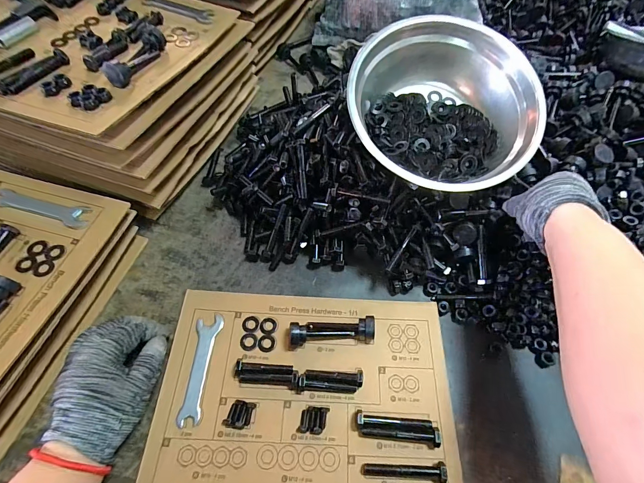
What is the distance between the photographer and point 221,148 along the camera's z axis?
1.766ft

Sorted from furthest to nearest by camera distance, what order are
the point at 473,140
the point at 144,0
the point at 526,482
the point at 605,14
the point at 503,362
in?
the point at 605,14, the point at 144,0, the point at 473,140, the point at 503,362, the point at 526,482

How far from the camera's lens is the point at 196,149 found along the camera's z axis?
48.6cm

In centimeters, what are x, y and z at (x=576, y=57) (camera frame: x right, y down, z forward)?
(52.0, -37.5, 69.9)

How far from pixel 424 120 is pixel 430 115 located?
0.01m

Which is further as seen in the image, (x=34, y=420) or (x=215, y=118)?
(x=215, y=118)

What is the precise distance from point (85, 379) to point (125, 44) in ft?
1.32

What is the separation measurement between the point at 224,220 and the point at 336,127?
7.68 inches

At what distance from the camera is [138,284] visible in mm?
405

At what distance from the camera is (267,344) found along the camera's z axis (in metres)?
0.37

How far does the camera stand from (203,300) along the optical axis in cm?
39.1

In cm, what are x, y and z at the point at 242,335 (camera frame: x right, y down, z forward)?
(-9.1, 10.7, 37.4)

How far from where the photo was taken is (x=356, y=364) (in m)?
0.36

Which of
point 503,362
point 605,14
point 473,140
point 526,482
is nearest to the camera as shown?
point 526,482

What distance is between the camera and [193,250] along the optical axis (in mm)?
436

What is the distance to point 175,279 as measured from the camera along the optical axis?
414 millimetres

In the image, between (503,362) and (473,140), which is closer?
(503,362)

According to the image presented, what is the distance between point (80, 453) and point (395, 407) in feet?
0.93

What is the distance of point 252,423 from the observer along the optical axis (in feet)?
1.07

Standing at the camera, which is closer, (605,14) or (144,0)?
(144,0)

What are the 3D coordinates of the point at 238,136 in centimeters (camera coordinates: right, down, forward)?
(-13.5, -16.9, 54.6)

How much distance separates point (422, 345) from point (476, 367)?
2.49 inches

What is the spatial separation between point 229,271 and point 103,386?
179 mm
